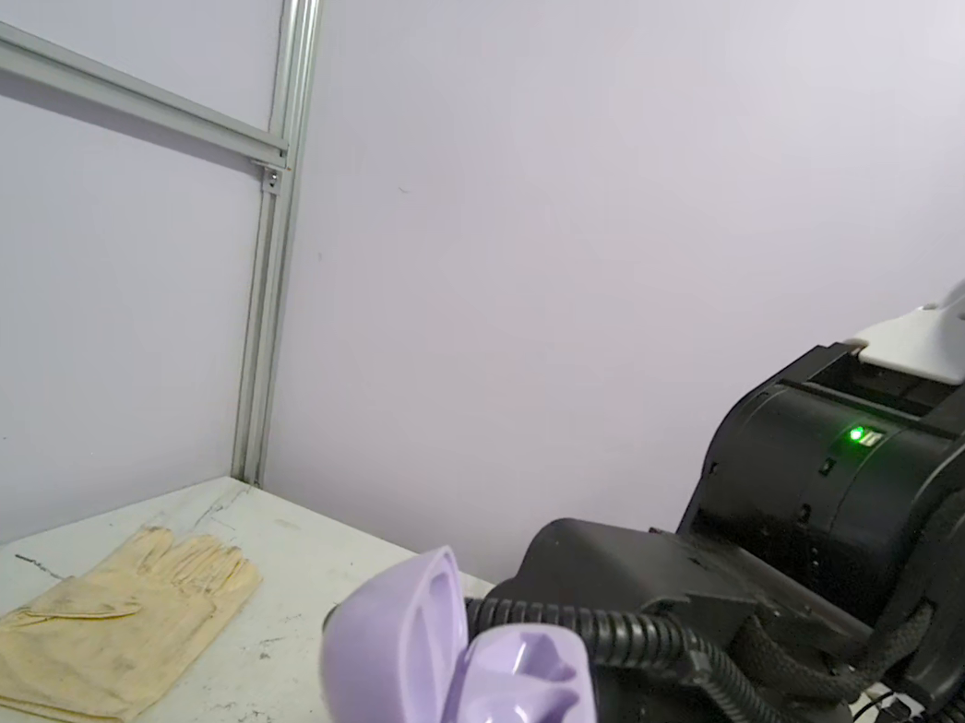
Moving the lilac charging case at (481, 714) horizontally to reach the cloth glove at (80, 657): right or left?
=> left
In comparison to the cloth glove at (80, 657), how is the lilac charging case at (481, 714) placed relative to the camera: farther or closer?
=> closer
